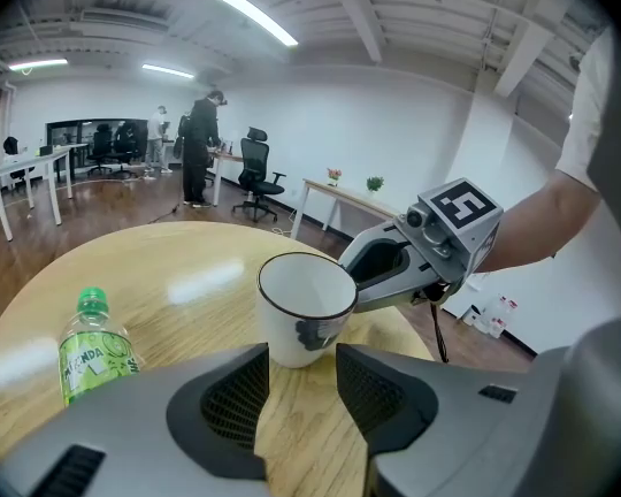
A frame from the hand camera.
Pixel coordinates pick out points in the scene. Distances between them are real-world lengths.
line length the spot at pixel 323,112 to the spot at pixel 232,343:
300 cm
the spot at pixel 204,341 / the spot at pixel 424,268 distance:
22 cm
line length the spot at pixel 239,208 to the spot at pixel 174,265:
251 cm
